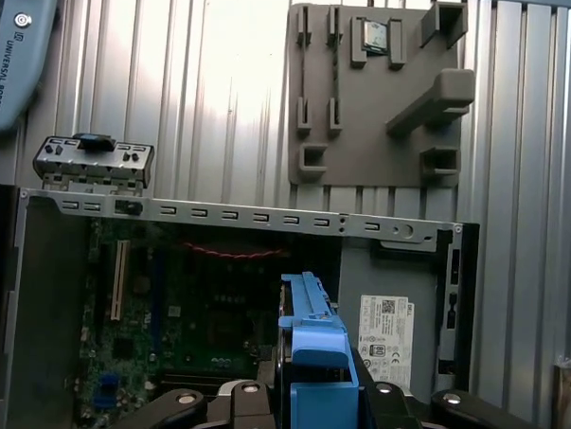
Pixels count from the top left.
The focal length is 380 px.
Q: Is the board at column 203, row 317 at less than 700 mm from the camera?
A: yes
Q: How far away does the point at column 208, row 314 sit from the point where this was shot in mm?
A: around 415 mm
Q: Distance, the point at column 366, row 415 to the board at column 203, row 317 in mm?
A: around 337 mm
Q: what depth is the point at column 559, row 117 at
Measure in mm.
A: around 468 mm
